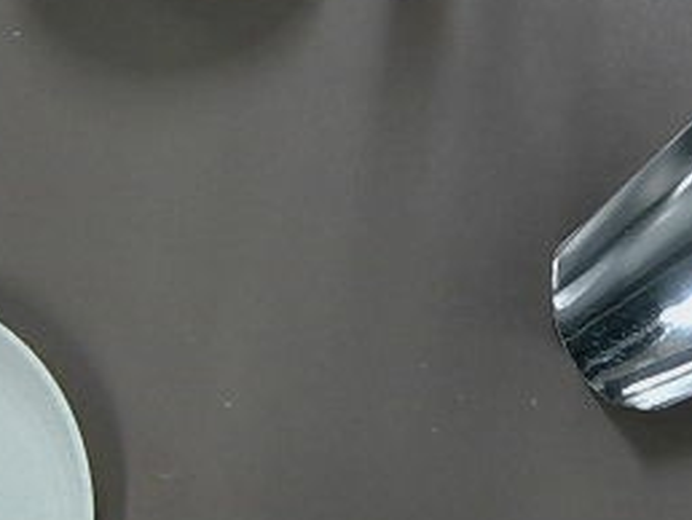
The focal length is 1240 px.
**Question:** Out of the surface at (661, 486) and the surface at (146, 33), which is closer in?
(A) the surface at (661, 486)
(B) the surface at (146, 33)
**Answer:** (A) the surface at (661, 486)

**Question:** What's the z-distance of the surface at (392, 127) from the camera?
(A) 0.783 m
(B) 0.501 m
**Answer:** (B) 0.501 m

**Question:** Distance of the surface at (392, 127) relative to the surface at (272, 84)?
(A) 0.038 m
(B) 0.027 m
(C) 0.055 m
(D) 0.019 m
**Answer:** (C) 0.055 m

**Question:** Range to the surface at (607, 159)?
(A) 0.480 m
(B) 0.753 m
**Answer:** (A) 0.480 m

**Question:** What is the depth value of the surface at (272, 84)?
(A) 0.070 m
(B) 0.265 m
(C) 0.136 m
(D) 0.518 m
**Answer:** (D) 0.518 m

